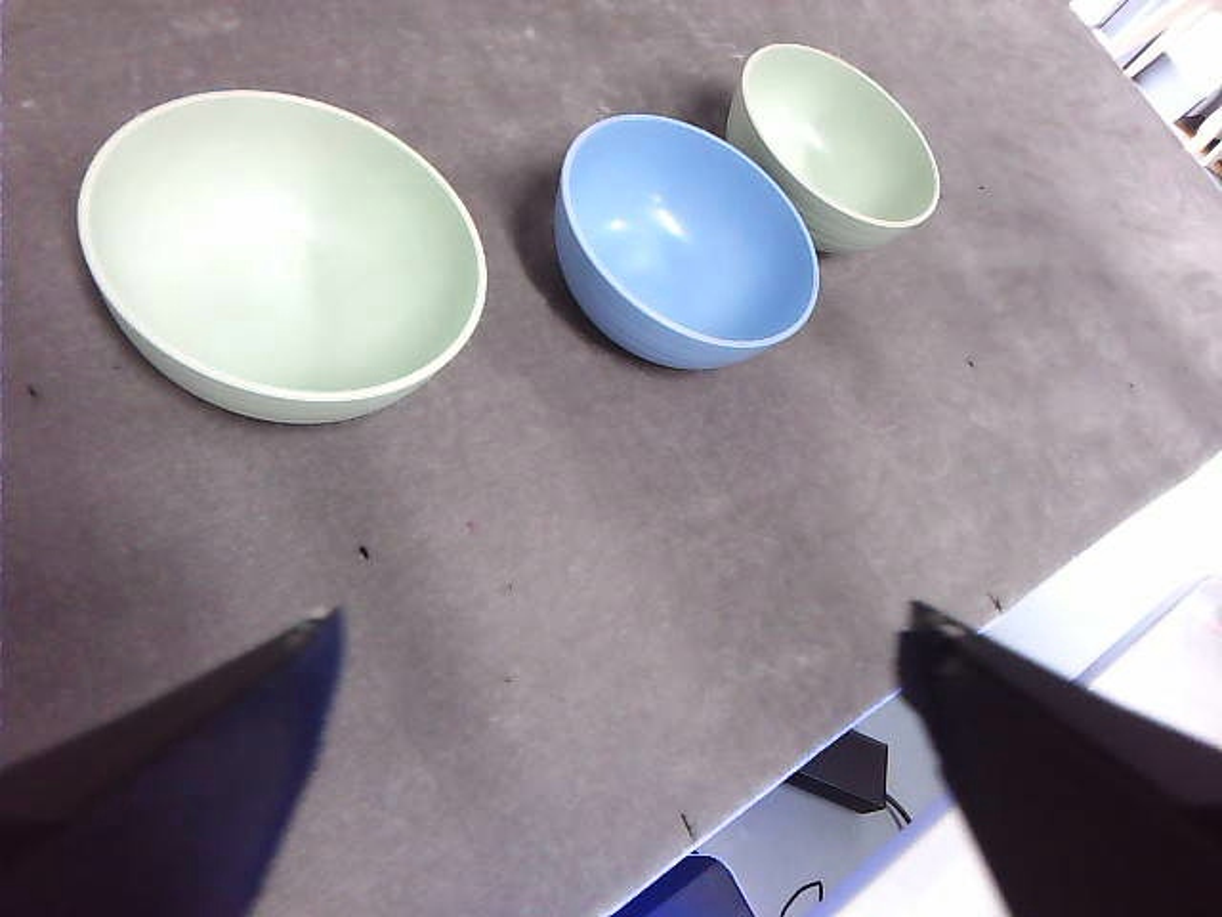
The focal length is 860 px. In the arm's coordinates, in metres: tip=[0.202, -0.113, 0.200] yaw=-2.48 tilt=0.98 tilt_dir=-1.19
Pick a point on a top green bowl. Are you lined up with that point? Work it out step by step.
Top green bowl: pixel (277, 249)
Where the gripper would land if it went straight down: (399, 839)
Offset right in the image ≈ -0.083 m
Offset up in the image ≈ 0.222 m
Image right, in the arm's axes = (cos(yaw), sin(yaw)) = (cos(-2.48), sin(-2.48)) = (-0.789, -0.614)
Image up, in the arm's axes = (-sin(yaw), cos(yaw)) = (0.614, -0.789)
Move = offset right · image right + offset up · image up = -0.083 · (-0.789, -0.614) + 0.222 · (0.614, -0.789) = (0.202, -0.124) m
New position = tip + move = (0.202, -0.113) + (0.202, -0.124) = (0.404, -0.237) m
Distance to move = √(0.202² + (-0.124)²) = 0.237 m
Lined up (within 0.02 m)? 0.237 ≥ 0.02, so no
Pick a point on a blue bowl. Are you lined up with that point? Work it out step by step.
Blue bowl: pixel (684, 249)
Where the gripper would land if it went straight down: (399, 839)
Offset right in the image ≈ 0.109 m
Offset up in the image ≈ 0.296 m
Image right, in the arm's axes = (cos(yaw), sin(yaw)) = (cos(-2.48), sin(-2.48)) = (-0.789, -0.614)
Image up, in the arm's axes = (-sin(yaw), cos(yaw)) = (0.614, -0.789)
Move = offset right · image right + offset up · image up = 0.109 · (-0.789, -0.614) + 0.296 · (0.614, -0.789) = (0.096, -0.300) m
New position = tip + move = (0.202, -0.113) + (0.096, -0.300) = (0.298, -0.413) m
Distance to move = √(0.096² + (-0.300)²) = 0.315 m
Lined up (within 0.02 m)? 0.315 ≥ 0.02, so no
